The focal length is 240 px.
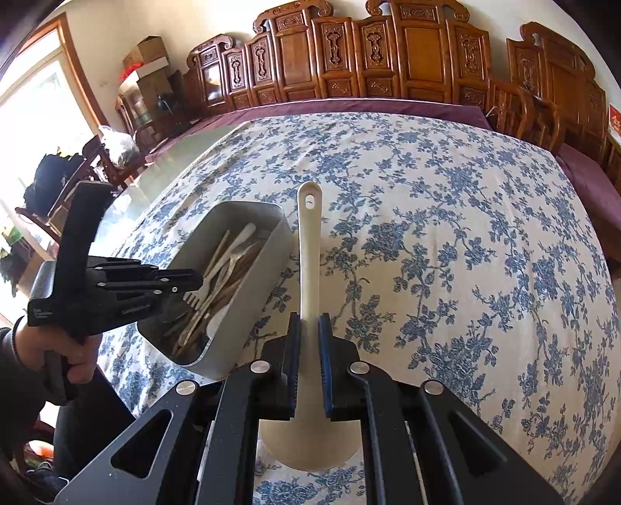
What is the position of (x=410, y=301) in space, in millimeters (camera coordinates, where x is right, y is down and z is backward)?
(104, 40, -227)

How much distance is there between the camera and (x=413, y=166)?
0.363 metres

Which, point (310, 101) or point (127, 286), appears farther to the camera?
point (310, 101)

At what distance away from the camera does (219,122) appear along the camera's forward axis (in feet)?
4.108

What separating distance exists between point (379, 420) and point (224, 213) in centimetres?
32.3

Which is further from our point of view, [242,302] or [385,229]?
[385,229]

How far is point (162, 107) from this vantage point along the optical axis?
129.3cm

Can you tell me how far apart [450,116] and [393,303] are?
0.947m

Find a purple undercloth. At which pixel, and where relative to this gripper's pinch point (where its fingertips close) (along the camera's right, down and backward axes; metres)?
(349,107), offset (0.183, -0.737, -0.780)

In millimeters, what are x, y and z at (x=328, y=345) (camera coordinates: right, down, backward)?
(8, 35, -95)

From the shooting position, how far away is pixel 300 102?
1.110 metres

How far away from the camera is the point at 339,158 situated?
0.421m

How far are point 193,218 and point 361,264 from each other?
321 millimetres

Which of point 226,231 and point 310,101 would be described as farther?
point 310,101

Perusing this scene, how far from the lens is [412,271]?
0.813 feet

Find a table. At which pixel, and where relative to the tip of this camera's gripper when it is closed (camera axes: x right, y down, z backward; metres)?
[446, 241], offset (0.169, -0.062, -0.131)

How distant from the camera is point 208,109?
1.466 m

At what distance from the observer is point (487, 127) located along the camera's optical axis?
0.634 m

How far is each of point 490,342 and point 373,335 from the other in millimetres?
125
